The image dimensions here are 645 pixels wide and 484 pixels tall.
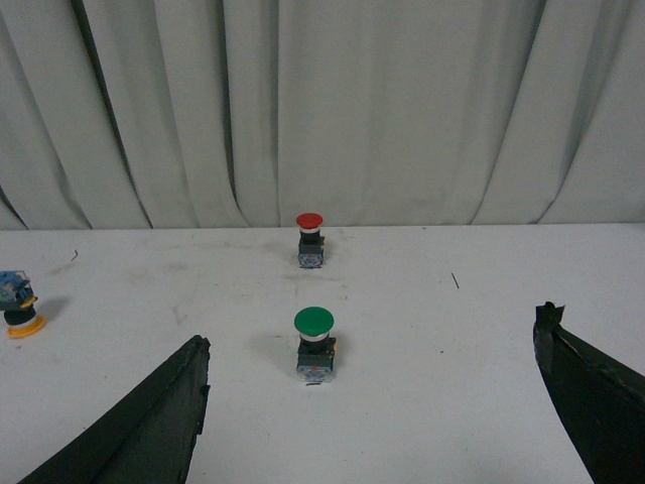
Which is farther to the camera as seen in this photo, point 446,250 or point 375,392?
point 446,250

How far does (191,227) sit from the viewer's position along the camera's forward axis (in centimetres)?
70.9

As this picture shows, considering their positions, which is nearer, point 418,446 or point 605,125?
point 418,446

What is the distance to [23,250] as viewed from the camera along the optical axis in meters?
0.654

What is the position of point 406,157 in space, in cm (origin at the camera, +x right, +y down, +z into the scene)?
(12.8, -13.7, 61.7)

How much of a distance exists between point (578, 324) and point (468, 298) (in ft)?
0.431

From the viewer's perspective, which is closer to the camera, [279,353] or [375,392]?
[375,392]

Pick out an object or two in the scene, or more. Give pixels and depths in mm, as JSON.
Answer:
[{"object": "red button", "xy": [309, 241], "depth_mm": 575}, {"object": "green button", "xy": [313, 344], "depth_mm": 385}]

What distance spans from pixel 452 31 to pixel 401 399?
0.450m

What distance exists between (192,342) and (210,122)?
0.538 m

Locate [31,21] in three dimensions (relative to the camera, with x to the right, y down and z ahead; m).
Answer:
(-0.370, -0.286, 0.506)

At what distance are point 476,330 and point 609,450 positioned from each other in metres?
0.428

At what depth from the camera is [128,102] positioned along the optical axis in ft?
1.845

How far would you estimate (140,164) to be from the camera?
0.624 m

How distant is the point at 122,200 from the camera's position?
668mm

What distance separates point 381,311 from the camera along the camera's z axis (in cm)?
51.2

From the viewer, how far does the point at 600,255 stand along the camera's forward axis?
618mm

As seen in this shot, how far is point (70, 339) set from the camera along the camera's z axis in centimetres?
47.6
